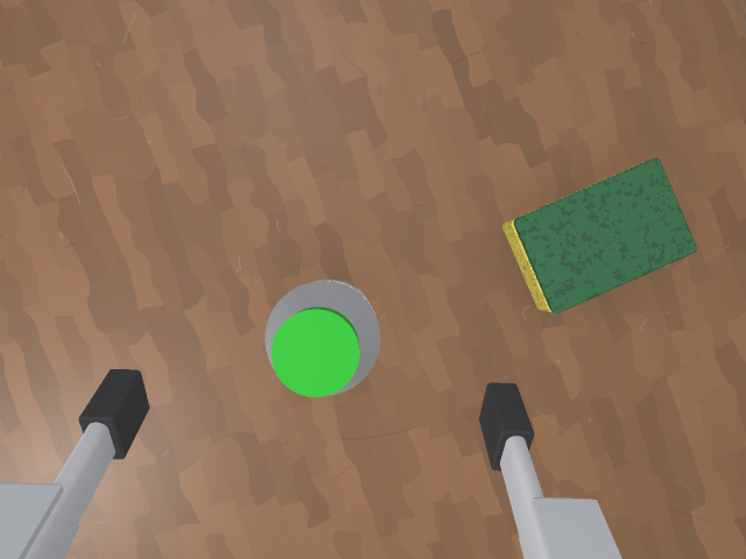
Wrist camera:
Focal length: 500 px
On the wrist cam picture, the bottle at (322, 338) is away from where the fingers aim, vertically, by 5 millimetres up.
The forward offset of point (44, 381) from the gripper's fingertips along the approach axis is 107 millimetres.
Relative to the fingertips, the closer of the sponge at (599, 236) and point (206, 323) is point (206, 323).
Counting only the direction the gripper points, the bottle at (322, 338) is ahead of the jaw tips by 22 millimetres.
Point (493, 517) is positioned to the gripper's right.
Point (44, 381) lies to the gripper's left.
